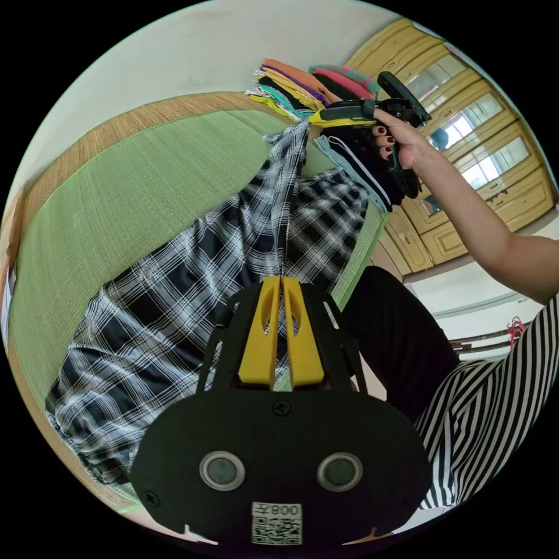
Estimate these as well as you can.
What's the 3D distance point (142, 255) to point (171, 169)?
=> 205 millimeters
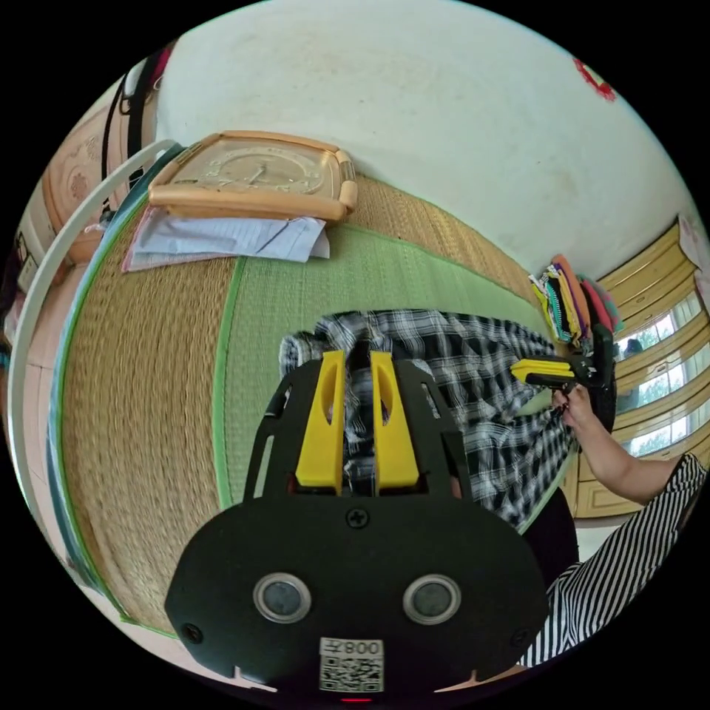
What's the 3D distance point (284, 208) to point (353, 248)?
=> 133 millimeters
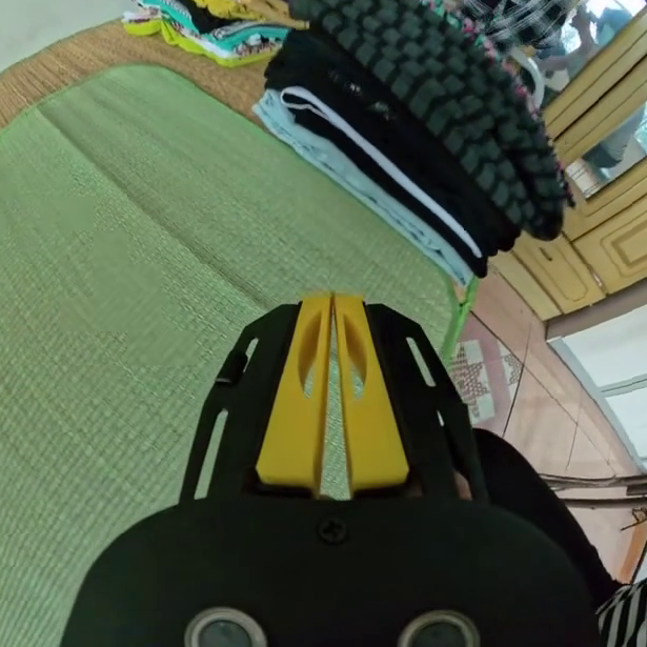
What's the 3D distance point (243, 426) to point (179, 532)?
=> 31 millimeters
